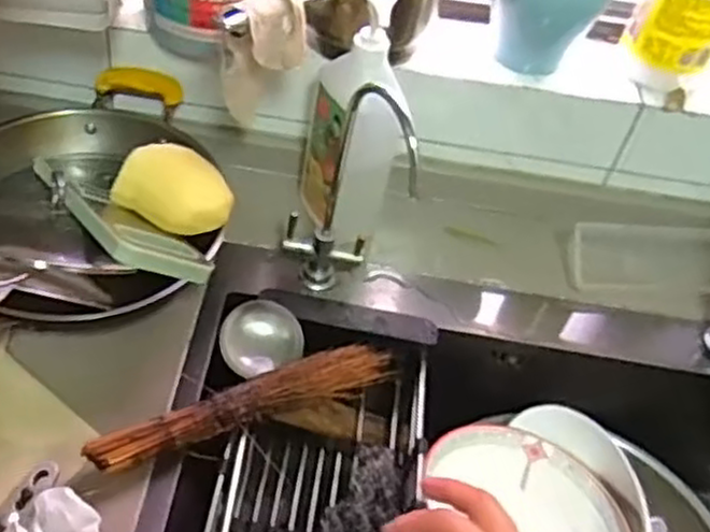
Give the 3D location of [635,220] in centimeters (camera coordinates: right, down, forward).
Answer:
(32.3, -5.4, 98.2)

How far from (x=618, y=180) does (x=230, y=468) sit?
57.2 cm

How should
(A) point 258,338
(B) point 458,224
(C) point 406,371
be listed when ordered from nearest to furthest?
(A) point 258,338 < (C) point 406,371 < (B) point 458,224

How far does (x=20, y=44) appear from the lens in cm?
92.3

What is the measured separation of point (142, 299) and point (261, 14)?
0.287 m

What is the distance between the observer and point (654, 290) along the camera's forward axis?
3.092 feet

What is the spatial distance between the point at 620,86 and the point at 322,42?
0.334m

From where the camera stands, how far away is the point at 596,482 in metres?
0.836

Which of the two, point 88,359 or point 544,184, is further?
point 544,184

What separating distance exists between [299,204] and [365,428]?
10.76 inches

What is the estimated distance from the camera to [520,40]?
89.4 cm

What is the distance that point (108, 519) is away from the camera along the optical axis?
0.634 metres

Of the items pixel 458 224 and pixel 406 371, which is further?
pixel 458 224

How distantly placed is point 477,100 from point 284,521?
498 millimetres

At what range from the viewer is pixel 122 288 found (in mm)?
718

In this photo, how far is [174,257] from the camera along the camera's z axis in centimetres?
67.9

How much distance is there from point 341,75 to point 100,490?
0.460 m

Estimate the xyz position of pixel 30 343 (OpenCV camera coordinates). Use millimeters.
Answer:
(-314, 75, 722)

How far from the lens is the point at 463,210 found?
0.978 meters

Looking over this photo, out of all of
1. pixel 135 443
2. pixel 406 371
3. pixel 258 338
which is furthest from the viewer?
pixel 406 371

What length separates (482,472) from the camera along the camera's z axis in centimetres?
83.6

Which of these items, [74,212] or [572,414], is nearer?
[74,212]

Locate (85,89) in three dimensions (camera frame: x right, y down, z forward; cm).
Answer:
(-34.9, -22.9, 97.4)
